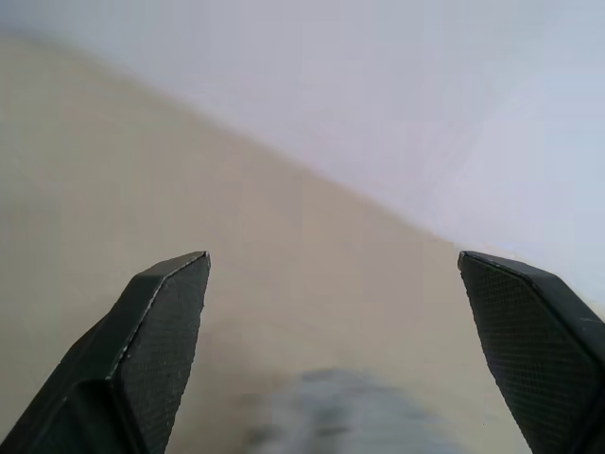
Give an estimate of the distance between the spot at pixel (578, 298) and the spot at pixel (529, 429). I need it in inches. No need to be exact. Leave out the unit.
1
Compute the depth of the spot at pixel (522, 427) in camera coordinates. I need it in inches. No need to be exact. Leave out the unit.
3
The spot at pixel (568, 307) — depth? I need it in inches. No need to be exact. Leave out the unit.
3
